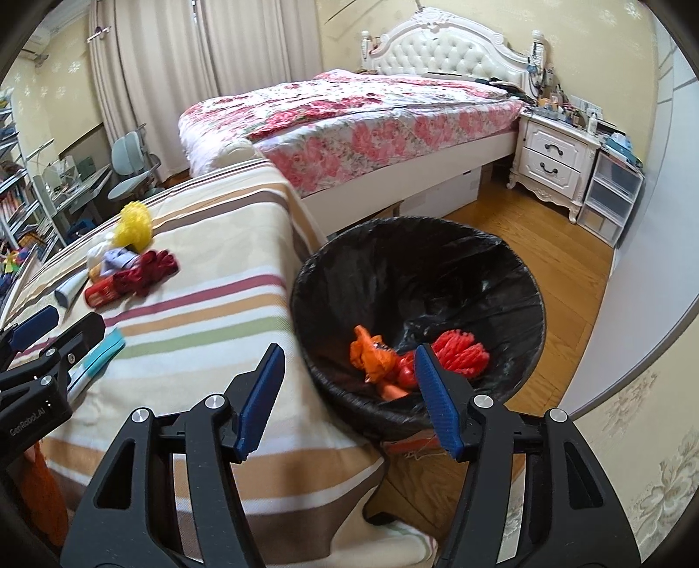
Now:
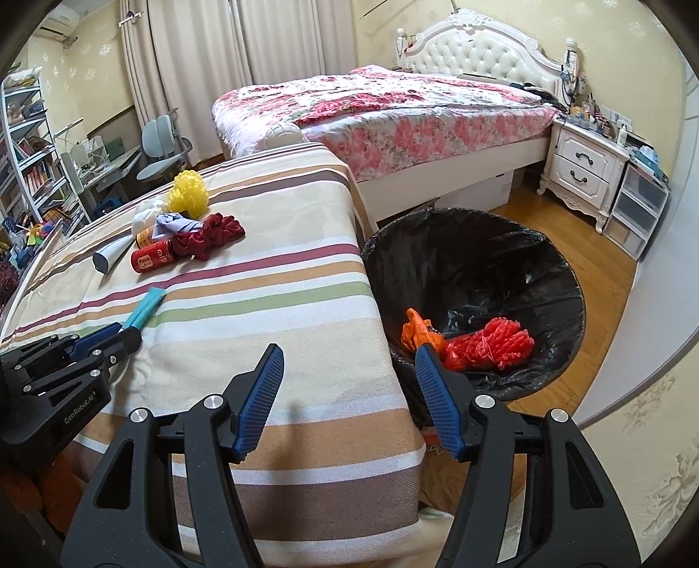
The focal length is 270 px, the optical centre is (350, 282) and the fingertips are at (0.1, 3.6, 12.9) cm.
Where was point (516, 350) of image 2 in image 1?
[469, 366]
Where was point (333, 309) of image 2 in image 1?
[249, 346]
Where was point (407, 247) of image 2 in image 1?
[353, 263]
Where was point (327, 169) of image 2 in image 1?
[264, 189]
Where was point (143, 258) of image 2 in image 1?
[94, 295]
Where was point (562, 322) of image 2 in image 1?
[519, 333]
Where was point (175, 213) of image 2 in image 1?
[120, 248]
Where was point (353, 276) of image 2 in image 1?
[270, 310]
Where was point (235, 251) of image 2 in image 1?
[170, 286]
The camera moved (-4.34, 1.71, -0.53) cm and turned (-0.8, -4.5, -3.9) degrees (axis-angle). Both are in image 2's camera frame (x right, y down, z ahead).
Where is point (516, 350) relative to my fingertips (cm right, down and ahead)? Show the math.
In image 1: (469, 366)
Lens distortion: too large to triangulate
Depth by eye ≈ 24.1 cm
Right of the camera ≈ 17.6 cm
Down from the camera ≈ 7.3 cm
Offset = (right, down, depth) - fingertips = (17.6, 7.3, 24.1) - (0.1, 3.6, 12.9) = (17.5, 3.7, 11.2) cm
Between the fingers? no
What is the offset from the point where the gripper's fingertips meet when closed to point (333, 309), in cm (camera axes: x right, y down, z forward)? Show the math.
In image 1: (249, 346)
Lens distortion: too large to triangulate
Depth by eye ≈ 16.7 cm
Right of the camera = (x - centre x) · depth / focal length = (333 - 350) · 16.7 / 270 = -1.1 cm
Down from the camera = (y - centre y) · depth / focal length = (309 - 282) · 16.7 / 270 = 1.7 cm
Offset = (right, down, depth) - fingertips = (-1.1, 1.7, 16.7) - (0.1, 3.6, 12.9) = (-1.2, -1.9, 3.8) cm
Between the fingers? no
